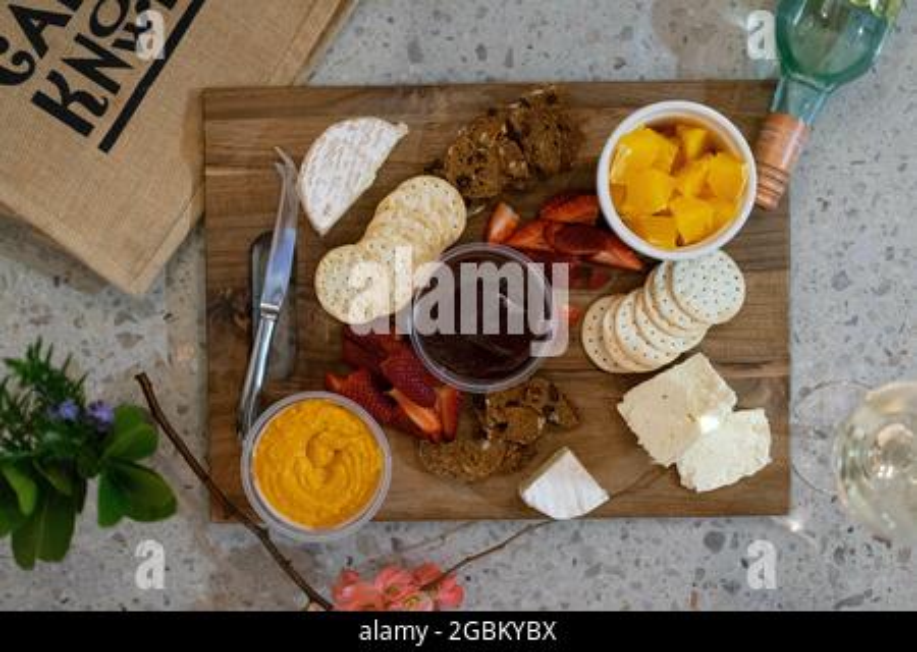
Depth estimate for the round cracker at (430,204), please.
That's 1036 millimetres.
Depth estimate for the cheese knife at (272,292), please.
That's 1045 millimetres.
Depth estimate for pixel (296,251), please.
That's 1066 millimetres.
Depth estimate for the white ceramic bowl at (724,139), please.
That's 1012 millimetres.
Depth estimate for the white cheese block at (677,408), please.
That's 1047 millimetres.
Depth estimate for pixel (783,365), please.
That's 1066 millimetres.
